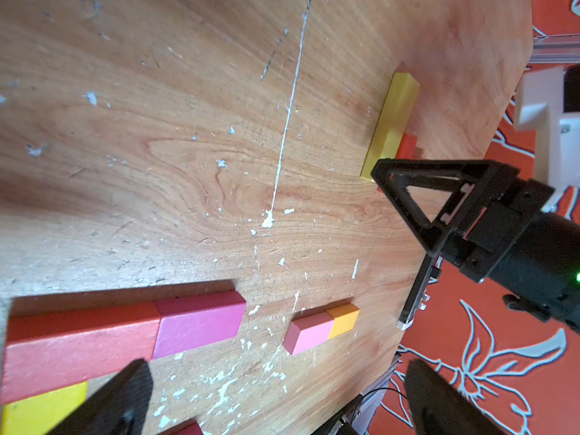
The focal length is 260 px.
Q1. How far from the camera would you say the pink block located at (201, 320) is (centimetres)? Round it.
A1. 16 cm

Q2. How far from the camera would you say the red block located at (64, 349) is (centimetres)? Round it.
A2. 12 cm

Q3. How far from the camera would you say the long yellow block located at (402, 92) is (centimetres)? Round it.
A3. 22 cm

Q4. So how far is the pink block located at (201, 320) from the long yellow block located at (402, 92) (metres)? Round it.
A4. 0.23 m

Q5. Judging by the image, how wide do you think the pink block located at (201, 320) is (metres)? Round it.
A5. 0.03 m

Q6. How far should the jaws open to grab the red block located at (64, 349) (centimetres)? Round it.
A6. 3 cm

